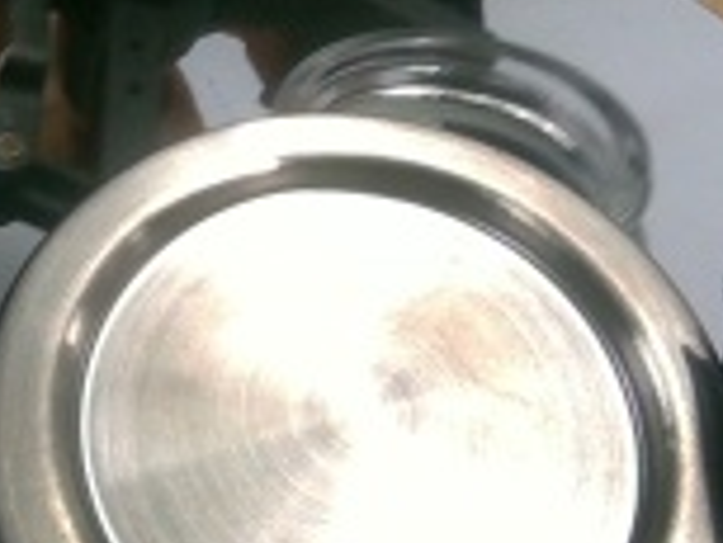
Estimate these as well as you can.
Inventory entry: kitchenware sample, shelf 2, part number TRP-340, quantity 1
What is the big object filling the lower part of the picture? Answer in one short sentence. It is a shiny metal disc with a raised rim, like a lid or a shallow dish.
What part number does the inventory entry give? Part number TRP-340
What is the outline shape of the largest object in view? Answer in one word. Round
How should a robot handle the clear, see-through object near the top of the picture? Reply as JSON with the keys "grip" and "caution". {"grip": "gentle and steady", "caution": "it looks like glass, so avoid squeezing hard, knocking or dropping it"}
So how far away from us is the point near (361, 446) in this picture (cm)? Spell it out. eight centimetres
